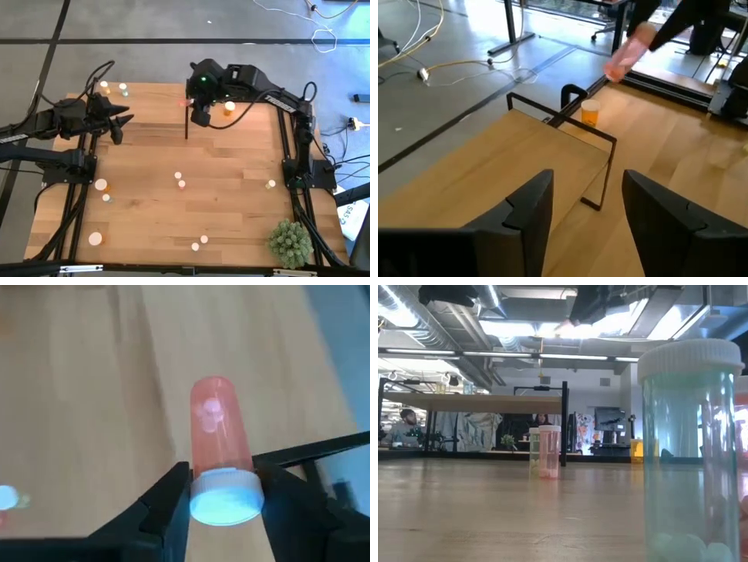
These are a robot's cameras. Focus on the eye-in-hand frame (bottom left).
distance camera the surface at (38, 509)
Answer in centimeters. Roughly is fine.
38 centimeters
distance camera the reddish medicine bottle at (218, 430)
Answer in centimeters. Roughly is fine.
11 centimeters
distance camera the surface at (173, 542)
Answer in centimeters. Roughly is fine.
7 centimeters
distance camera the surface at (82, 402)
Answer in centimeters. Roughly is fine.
43 centimeters
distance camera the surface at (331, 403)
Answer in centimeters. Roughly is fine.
31 centimeters
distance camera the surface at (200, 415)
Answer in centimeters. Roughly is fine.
12 centimeters
